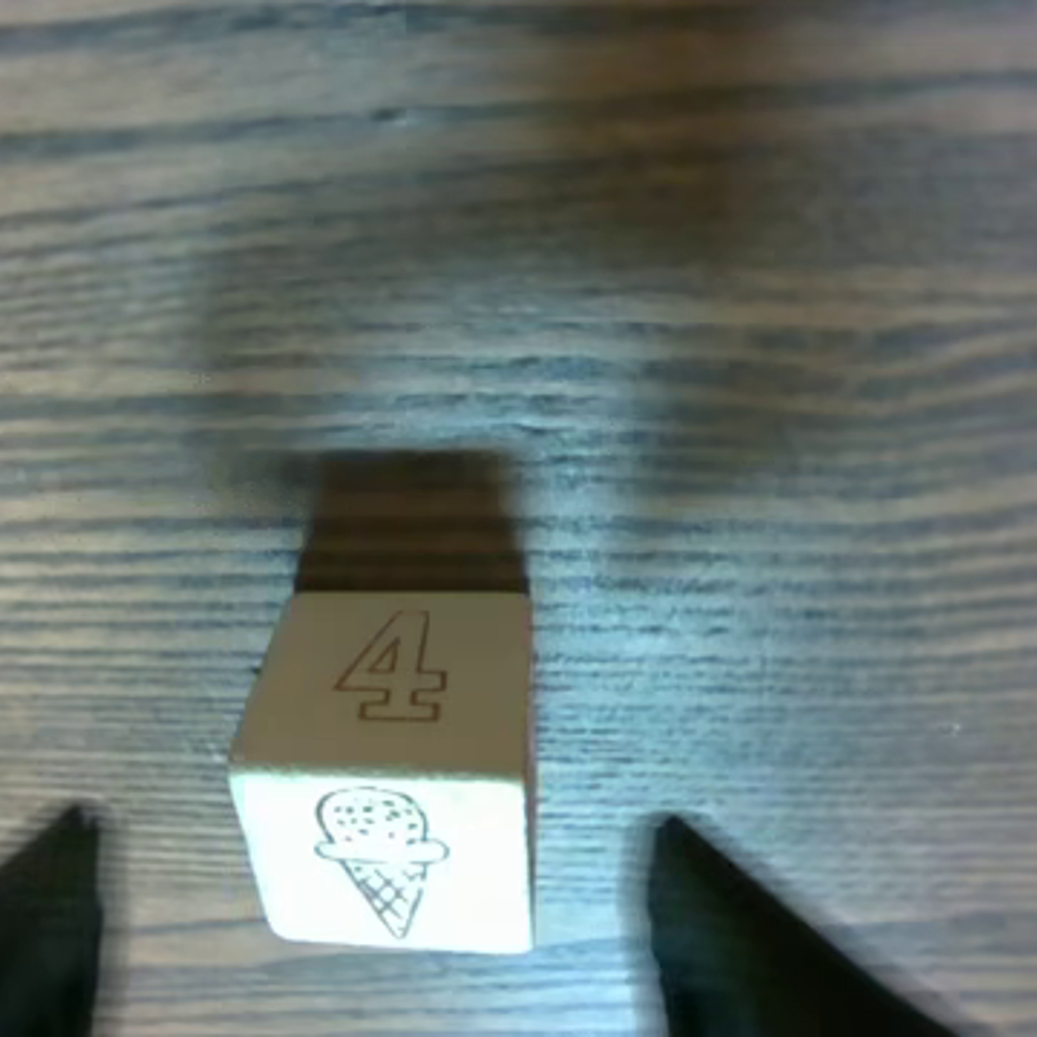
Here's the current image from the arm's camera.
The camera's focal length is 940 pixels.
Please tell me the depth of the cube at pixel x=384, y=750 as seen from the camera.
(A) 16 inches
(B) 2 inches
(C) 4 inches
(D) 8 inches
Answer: C
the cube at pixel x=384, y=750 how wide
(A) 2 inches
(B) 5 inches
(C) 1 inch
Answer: C
